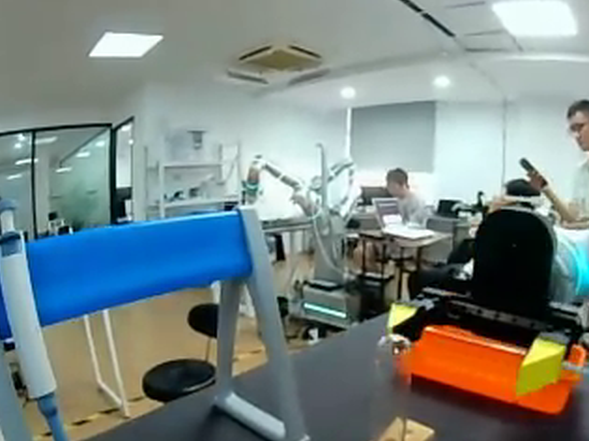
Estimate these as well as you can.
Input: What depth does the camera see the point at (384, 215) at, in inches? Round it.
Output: About 111 in.
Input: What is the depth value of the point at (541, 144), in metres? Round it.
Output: About 4.48 m.
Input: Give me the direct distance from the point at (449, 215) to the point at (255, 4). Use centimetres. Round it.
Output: About 365 cm.
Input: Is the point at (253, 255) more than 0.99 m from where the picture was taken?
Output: No.
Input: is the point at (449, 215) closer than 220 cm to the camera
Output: No.
